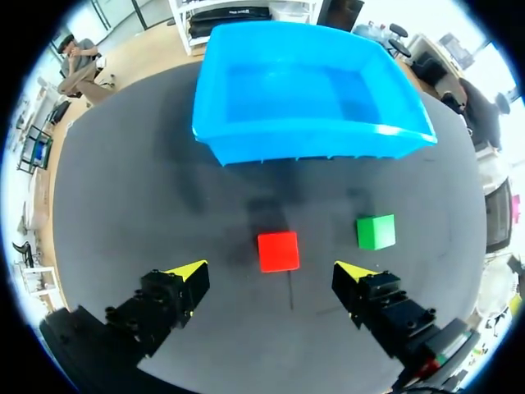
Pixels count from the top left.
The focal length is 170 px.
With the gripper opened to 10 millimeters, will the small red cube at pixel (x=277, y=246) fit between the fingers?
No.
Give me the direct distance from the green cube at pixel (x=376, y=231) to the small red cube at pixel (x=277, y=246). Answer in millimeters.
About 89 millimeters.
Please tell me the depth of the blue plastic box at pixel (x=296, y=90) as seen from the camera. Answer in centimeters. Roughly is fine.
About 18 centimeters.
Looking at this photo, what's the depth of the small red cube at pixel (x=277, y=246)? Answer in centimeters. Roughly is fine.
About 13 centimeters.
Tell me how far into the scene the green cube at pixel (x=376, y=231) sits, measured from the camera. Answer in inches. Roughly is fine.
About 5 inches.
